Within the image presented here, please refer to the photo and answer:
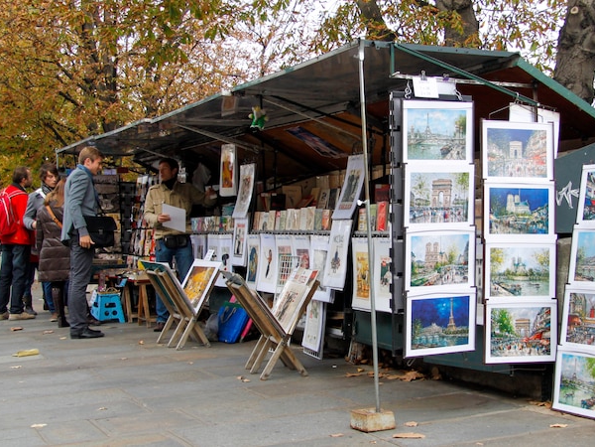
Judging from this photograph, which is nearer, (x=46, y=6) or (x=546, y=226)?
(x=546, y=226)

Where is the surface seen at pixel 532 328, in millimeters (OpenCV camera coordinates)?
(1622, 724, 5393)

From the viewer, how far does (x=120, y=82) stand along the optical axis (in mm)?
19776

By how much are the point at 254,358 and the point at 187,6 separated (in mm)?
6240

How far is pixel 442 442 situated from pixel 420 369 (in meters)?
2.07

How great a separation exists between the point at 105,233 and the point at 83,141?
116 inches

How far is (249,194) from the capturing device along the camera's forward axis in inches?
348

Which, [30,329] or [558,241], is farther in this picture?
[30,329]

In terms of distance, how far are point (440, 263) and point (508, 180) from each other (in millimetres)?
757

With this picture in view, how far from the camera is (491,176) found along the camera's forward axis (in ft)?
17.6

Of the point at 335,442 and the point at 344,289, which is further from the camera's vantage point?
the point at 344,289

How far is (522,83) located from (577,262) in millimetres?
1471

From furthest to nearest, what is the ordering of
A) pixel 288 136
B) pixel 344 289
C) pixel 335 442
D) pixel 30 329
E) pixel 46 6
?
pixel 46 6, pixel 30 329, pixel 288 136, pixel 344 289, pixel 335 442

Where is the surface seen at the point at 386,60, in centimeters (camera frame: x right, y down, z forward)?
(64, -118, 565)

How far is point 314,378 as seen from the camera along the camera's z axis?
21.8 ft

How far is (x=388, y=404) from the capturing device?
5665mm

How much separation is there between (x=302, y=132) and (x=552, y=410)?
4207 millimetres

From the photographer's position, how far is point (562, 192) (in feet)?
18.9

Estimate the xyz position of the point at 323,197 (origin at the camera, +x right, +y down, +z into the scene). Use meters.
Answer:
(0.29, -0.29, 8.57)

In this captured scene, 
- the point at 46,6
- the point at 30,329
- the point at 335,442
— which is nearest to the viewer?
the point at 335,442

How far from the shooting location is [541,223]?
5475 mm

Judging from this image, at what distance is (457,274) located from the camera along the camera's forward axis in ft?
17.5

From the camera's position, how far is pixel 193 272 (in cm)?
875
